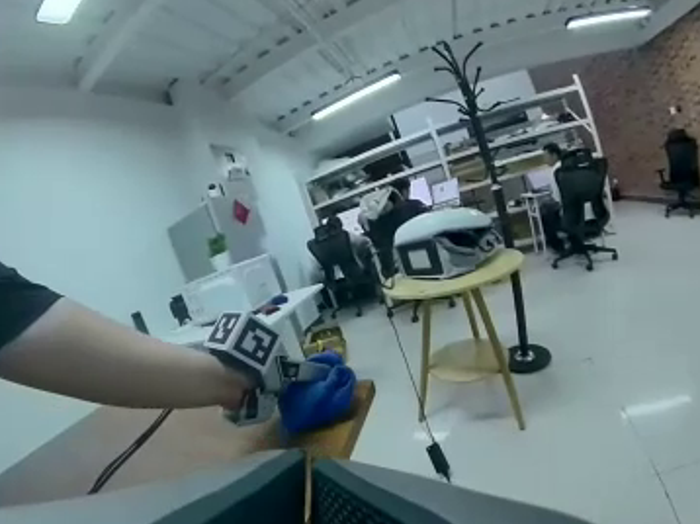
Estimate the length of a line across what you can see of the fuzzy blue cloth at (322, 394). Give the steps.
True span ≈ 13.2 cm
Edges: (292, 433), (344, 367)
Apparent span = sqrt((344 - 292)^2 + (433 - 367)^2) = 84 px
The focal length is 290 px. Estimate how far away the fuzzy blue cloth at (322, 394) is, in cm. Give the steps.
Distance = focal length * true span / apparent span = 290 * 13.2 / 84 = 45.6 cm
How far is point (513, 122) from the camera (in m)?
3.21
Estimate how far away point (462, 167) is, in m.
3.23
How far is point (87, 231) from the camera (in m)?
1.60
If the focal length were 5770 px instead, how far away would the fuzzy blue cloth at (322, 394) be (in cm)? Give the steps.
Distance = focal length * true span / apparent span = 5770 * 13.2 / 84 = 906.7 cm
